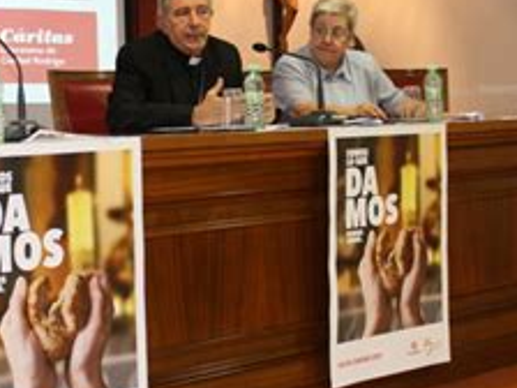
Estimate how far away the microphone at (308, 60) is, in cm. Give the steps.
Edge pixels: (262, 42), (322, 123)
Actual size across the view ≈ 24.3 cm
Apparent size = √((322 - 262)² + (123 - 42)²) = 101 px
Focal length ≈ 1050 px
Depth = focal length · actual size / apparent size = 1050 · 24.3 / 101 = 252.6 cm
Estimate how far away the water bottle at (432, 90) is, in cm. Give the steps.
Edge pixels: (433, 66), (435, 120)
Actual size across the view ≈ 14.4 cm
Apparent size = √((435 - 433)² + (120 - 66)²) = 54 px
Depth = focal length · actual size / apparent size = 1050 · 14.4 / 54 = 280.0 cm
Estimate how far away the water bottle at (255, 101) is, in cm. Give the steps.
Edge pixels: (252, 64), (254, 129)
Actual size across the view ≈ 15.0 cm
Apparent size = √((254 - 252)² + (129 - 64)²) = 65 px
Depth = focal length · actual size / apparent size = 1050 · 15.0 / 65 = 242.3 cm
